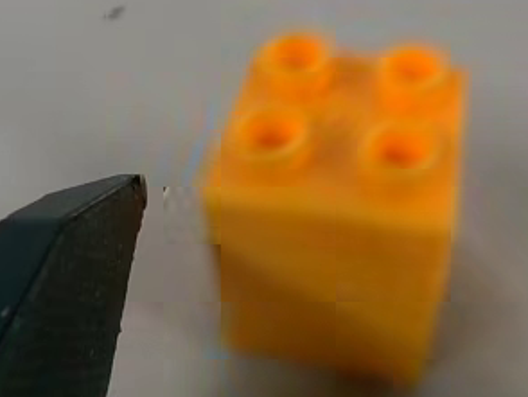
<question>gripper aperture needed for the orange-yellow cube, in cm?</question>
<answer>3.3cm.</answer>
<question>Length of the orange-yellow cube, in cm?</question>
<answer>4.9cm.</answer>
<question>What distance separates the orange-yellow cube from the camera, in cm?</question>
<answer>9.1cm.</answer>
